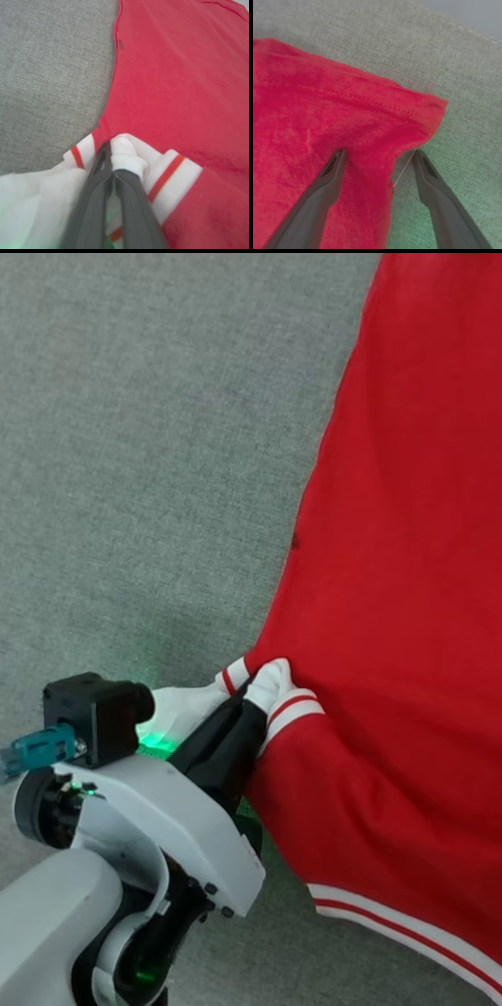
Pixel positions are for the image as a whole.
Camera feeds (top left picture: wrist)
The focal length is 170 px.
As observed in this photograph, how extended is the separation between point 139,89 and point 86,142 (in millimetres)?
56

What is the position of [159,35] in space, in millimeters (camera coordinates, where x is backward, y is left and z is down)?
(-148, -31, -78)

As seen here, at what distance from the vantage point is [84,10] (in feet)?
0.417

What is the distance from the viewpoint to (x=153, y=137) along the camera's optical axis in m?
0.110

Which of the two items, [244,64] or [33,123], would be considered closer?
[33,123]

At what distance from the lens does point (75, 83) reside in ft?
0.332

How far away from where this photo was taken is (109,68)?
0.116 metres

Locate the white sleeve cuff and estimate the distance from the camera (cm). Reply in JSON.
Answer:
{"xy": [124, 157], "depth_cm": 8.1}

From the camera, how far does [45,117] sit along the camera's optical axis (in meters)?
0.089

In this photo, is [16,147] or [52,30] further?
[52,30]

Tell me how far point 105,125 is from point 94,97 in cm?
1.9

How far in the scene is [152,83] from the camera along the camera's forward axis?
126 millimetres

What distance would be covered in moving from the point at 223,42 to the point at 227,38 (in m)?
0.015

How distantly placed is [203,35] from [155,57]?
0.279 feet

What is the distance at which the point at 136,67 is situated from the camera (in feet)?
0.415

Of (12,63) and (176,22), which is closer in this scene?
(12,63)

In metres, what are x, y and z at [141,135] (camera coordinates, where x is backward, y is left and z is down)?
(-0.107, -0.010, 0.007)

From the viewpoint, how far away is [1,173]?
7.5 cm
